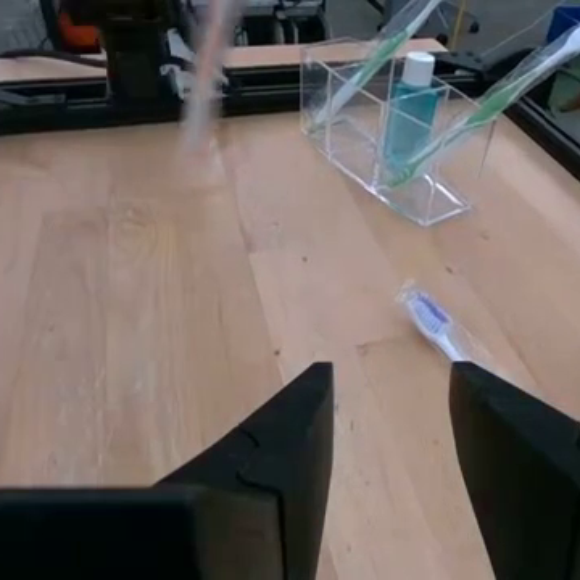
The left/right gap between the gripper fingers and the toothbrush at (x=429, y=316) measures four centimetres to the right.
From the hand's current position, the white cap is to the right.
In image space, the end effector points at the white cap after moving up.
